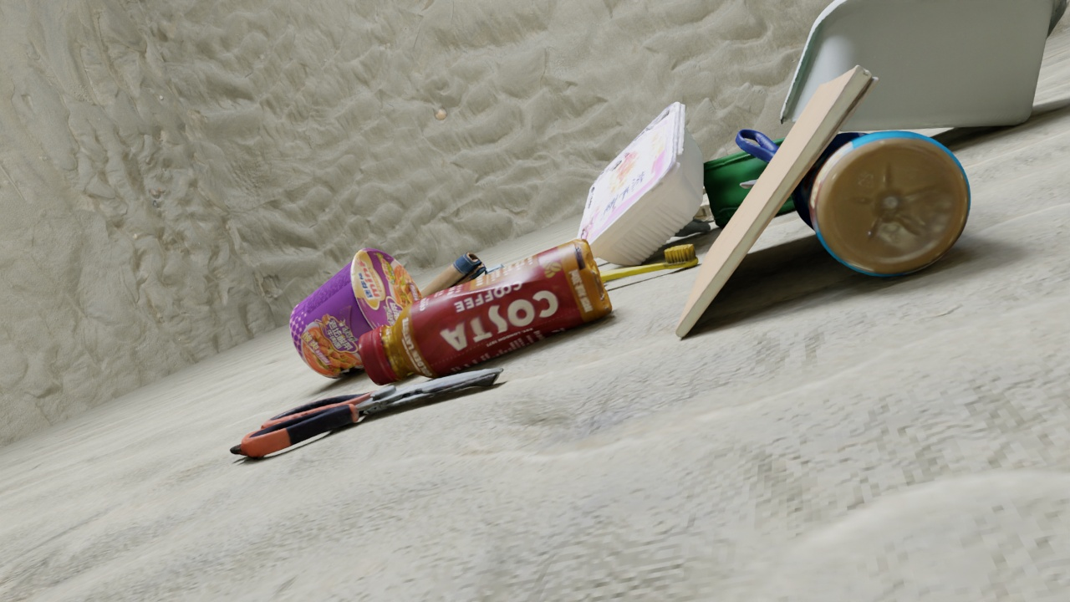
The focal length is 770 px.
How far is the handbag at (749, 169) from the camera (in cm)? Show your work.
Edges: (712, 214), (792, 194)
Real size across the view ~ 8.2 cm
Apparent size = sqrt((792 - 712)**2 + (214 - 194)**2) = 82 px
Depth = focal length * real size / apparent size = 770 * 8.2 / 82 = 77.0 cm
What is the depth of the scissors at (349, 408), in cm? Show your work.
Edges: (232, 451), (499, 369)
Real size across the view ~ 17.9 cm
Apparent size = sqrt((499 - 232)**2 + (451 - 369)**2) = 279 px
Depth = focal length * real size / apparent size = 770 * 17.9 / 279 = 49.4 cm
